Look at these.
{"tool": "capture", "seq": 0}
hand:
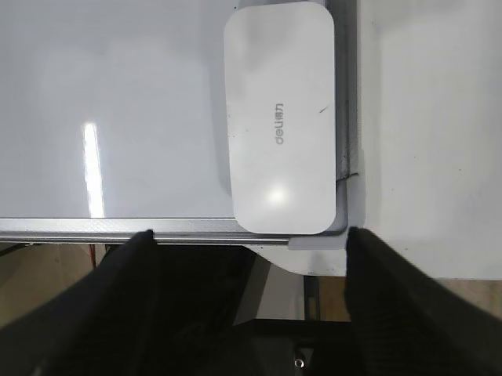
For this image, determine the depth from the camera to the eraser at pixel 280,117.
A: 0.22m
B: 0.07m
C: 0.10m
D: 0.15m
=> A: 0.22m
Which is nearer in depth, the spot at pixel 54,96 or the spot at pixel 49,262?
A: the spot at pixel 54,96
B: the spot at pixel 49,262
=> A: the spot at pixel 54,96
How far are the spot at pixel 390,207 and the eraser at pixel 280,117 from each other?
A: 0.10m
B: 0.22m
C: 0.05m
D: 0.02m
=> A: 0.10m
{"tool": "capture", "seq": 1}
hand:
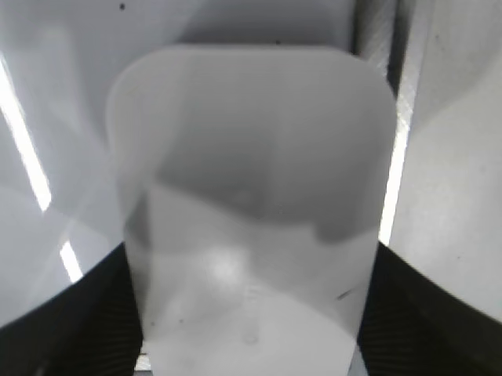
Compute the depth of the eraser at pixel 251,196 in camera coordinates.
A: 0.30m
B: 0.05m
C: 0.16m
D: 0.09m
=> D: 0.09m
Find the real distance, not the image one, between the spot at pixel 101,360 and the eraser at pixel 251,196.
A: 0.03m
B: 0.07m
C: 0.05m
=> C: 0.05m
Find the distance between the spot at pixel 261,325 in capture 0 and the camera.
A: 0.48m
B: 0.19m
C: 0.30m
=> C: 0.30m
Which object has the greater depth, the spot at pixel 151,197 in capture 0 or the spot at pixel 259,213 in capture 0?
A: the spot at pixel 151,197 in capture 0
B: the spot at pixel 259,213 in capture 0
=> A: the spot at pixel 151,197 in capture 0
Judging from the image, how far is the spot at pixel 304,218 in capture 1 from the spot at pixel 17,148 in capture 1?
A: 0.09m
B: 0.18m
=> A: 0.09m
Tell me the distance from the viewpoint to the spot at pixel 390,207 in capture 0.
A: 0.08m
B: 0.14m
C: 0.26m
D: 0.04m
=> C: 0.26m
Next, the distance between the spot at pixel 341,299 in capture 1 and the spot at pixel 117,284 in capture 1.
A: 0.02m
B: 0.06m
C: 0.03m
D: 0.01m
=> B: 0.06m
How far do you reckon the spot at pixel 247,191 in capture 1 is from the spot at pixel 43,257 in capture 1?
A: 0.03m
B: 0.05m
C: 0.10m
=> C: 0.10m
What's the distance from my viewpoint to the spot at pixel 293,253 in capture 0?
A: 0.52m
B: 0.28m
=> B: 0.28m
